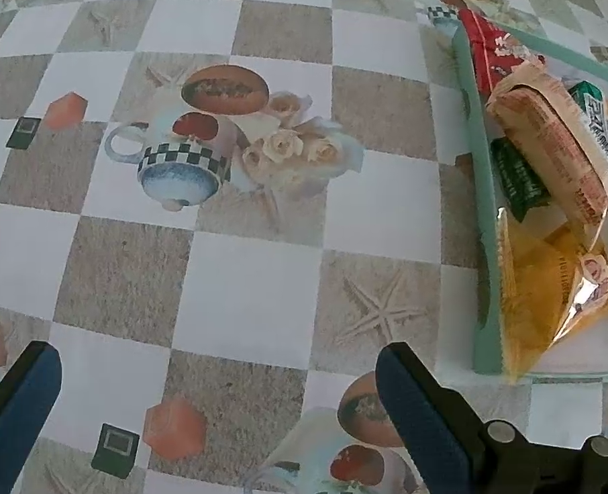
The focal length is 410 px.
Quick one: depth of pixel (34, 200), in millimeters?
about 207 millimeters
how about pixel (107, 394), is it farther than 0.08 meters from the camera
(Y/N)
Y
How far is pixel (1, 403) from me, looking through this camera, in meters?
about 0.066 meters
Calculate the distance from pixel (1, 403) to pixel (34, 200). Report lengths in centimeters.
about 18.1 centimeters
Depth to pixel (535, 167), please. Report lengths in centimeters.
about 20.4 centimeters
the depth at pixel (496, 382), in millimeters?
about 205 millimeters
